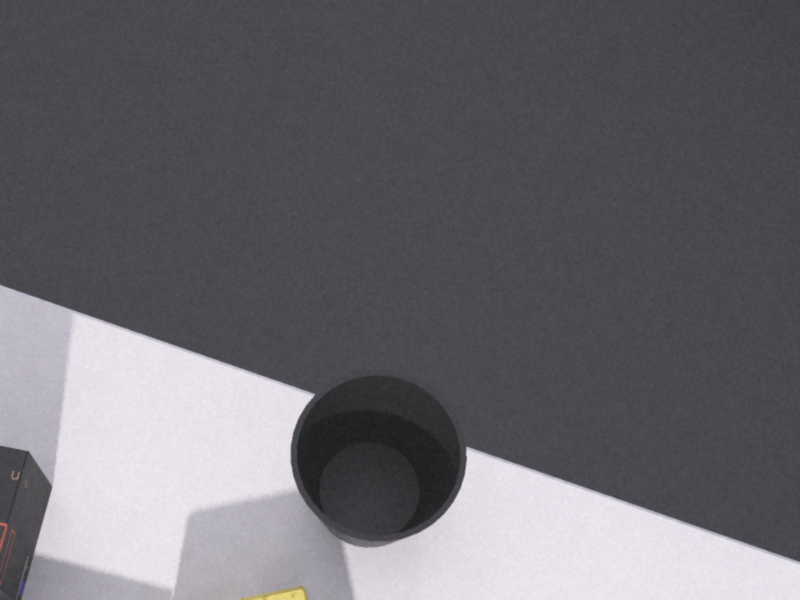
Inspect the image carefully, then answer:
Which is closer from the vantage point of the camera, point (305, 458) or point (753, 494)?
point (305, 458)

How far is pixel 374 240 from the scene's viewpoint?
1535 millimetres

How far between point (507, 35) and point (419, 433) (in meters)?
1.020

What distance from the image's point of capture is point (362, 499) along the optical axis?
28.41 inches

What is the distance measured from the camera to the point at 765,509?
1462 millimetres

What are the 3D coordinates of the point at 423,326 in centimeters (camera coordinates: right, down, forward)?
(2.5, 2.9, 150.4)

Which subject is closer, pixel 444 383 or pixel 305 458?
pixel 305 458

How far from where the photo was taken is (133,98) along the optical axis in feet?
5.161

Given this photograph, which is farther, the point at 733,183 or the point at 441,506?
the point at 733,183

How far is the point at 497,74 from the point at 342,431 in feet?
3.211

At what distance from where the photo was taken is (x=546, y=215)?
5.126 feet

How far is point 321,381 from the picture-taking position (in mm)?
1473

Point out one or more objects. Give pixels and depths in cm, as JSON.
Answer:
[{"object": "cup", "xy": [378, 457], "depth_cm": 73.0}]

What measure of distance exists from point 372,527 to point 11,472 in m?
0.184

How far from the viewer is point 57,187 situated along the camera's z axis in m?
1.527

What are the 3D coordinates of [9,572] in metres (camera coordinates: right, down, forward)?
(-0.183, 0.128, 0.656)

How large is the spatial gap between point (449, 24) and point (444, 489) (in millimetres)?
1056

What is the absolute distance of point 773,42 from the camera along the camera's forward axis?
5.469ft
